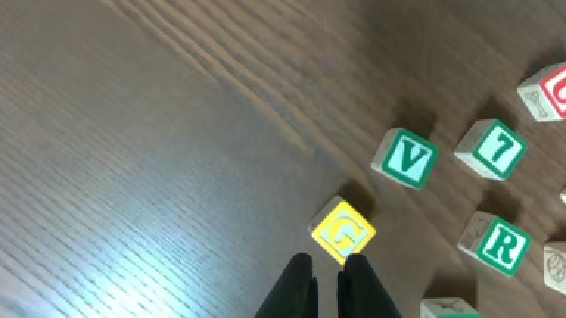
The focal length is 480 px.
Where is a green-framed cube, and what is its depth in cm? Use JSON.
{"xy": [406, 155], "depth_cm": 30.3}
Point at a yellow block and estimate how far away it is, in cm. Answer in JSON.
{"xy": [344, 231], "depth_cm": 29.6}
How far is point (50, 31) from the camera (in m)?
0.31
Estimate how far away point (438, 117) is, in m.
0.34
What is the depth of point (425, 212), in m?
0.33
